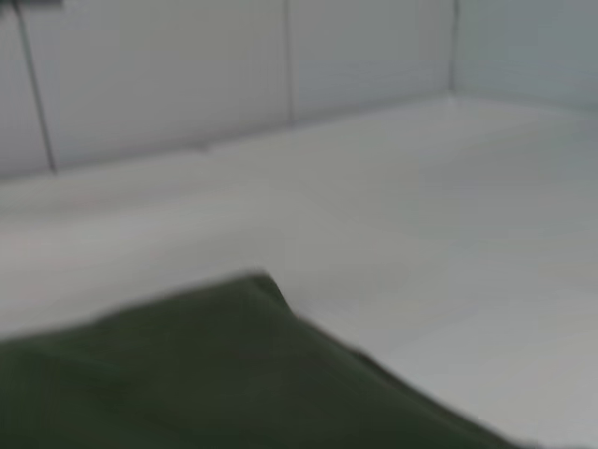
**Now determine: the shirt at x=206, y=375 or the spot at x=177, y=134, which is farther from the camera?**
The spot at x=177, y=134.

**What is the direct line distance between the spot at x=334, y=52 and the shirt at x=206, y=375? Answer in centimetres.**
About 81.4 centimetres.

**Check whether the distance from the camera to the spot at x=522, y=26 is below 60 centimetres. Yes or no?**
No.

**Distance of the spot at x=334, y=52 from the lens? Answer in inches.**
About 39.8 inches.

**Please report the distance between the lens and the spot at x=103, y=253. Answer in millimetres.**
About 505 millimetres.

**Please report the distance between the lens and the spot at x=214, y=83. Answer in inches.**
About 34.8 inches.

